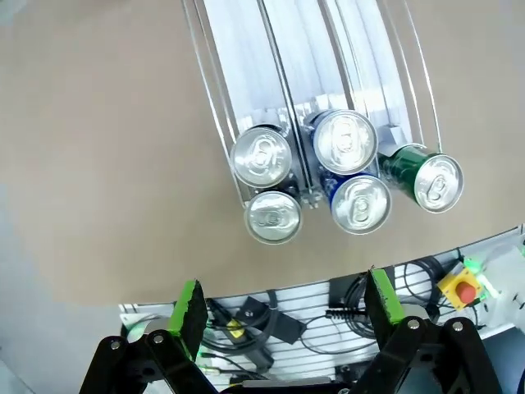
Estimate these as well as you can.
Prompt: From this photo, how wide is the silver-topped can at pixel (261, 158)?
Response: 5.2 centimeters.

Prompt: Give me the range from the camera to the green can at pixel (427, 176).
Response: 22.5 centimeters.

